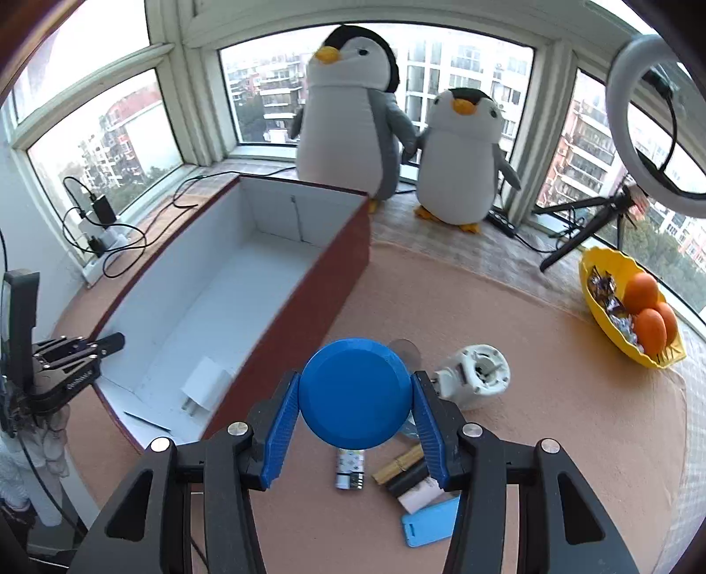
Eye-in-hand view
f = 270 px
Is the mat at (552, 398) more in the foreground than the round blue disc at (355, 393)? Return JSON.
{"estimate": false}
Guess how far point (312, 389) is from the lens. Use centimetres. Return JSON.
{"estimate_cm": 10.7}
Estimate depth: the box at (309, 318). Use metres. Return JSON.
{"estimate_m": 0.232}
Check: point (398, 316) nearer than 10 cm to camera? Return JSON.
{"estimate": false}
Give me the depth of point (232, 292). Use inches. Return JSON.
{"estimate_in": 12.8}
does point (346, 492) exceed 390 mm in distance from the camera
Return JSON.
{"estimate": false}
